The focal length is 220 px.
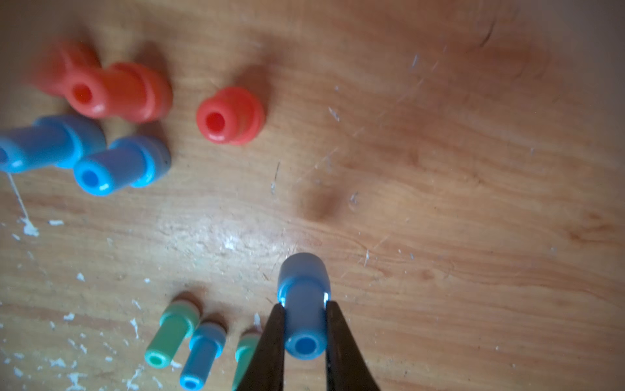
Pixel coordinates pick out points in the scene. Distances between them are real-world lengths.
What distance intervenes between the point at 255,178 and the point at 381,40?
97mm

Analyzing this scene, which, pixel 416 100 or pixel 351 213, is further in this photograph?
pixel 351 213

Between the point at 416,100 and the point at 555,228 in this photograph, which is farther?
the point at 555,228

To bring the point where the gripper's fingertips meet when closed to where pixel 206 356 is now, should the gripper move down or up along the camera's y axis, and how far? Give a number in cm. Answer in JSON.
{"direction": "down", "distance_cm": 6.0}

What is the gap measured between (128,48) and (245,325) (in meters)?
0.187

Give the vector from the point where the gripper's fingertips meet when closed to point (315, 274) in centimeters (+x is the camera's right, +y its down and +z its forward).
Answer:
(0.4, -1.4, 0.7)

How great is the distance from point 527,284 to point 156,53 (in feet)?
0.898

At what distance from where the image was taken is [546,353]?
0.591 feet

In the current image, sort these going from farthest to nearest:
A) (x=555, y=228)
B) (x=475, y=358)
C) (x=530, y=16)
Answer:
1. (x=475, y=358)
2. (x=555, y=228)
3. (x=530, y=16)

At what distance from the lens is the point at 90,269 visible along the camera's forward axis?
0.529 ft

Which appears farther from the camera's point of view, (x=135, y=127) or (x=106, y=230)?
(x=106, y=230)

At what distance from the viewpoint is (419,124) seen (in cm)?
12.2

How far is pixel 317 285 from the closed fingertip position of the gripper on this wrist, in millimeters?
12

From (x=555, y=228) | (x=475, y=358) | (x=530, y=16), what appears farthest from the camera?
(x=475, y=358)

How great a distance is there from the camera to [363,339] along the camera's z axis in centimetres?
17.9

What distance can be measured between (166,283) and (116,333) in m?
0.074

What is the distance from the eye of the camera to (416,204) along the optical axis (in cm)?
13.8

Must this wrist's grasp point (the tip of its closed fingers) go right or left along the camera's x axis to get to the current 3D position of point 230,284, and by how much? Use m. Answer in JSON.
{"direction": "left", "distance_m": 0.057}

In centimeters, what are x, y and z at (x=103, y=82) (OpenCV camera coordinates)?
(-8.0, -3.9, 8.6)

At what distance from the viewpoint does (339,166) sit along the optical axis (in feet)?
0.431

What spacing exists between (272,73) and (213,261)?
122mm

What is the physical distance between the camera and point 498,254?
5.89 inches

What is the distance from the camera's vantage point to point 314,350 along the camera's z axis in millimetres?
81

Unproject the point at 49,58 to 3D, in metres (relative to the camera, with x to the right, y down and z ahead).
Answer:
(-0.113, -0.054, 0.096)

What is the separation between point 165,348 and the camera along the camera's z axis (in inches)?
5.61

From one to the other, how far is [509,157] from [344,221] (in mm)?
102

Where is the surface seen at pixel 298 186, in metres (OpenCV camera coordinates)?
(-0.005, -0.002, 0.136)
